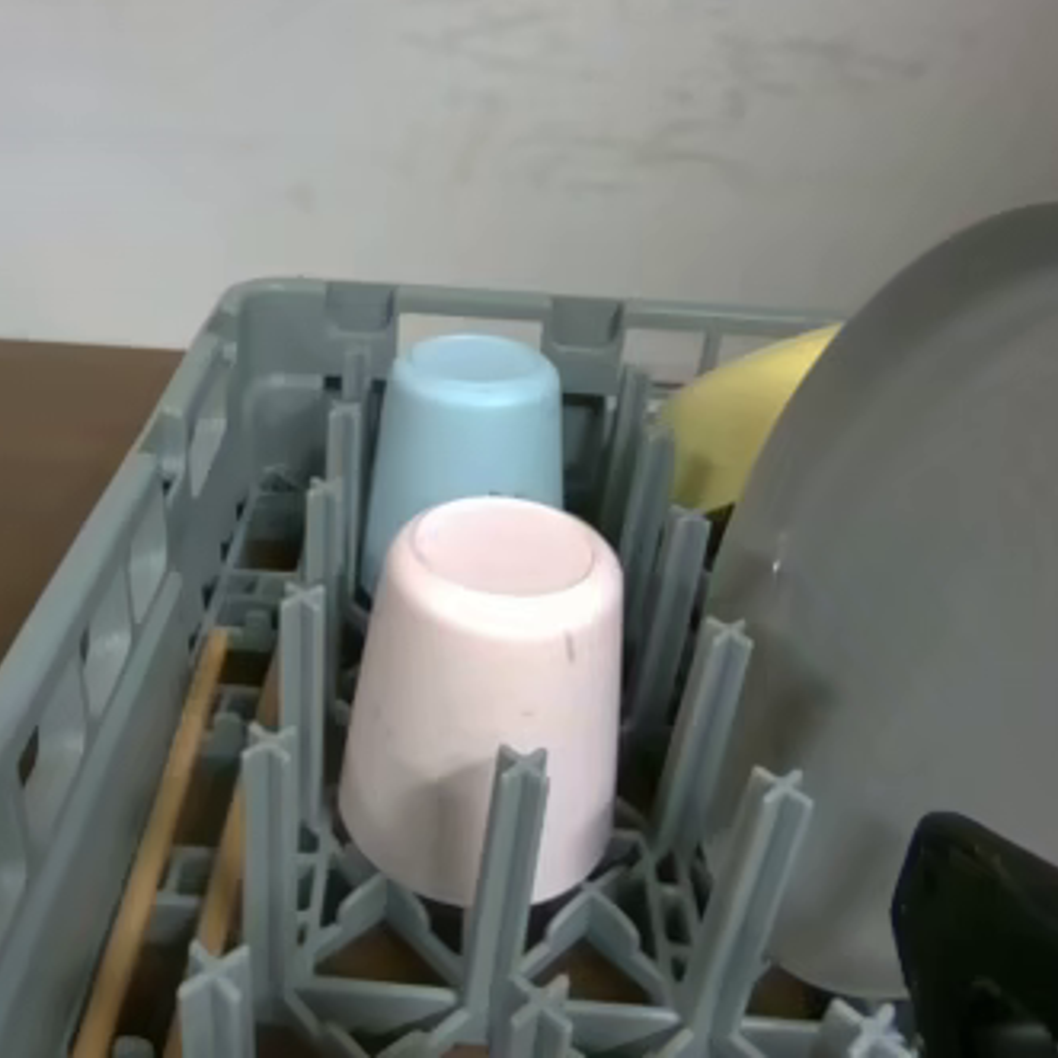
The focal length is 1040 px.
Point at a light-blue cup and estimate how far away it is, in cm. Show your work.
Pixel: (468, 445)
Edges: (375, 463), (560, 463)
Apparent size = 560 - 375 = 185 px
Physical size ≈ 6.2 cm
Distance from the camera = focal length × physical size / apparent size = 1040 × 6.2 / 185 = 34.9 cm
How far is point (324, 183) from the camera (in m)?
0.577
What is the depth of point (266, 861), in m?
0.230
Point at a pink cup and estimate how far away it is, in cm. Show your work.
Pixel: (490, 669)
Edges: (357, 695), (619, 708)
Apparent size = √((619 - 357)² + (708 - 695)²) = 262 px
Physical size ≈ 6.4 cm
Distance from the camera = focal length × physical size / apparent size = 1040 × 6.4 / 262 = 25.4 cm
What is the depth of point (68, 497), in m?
0.477
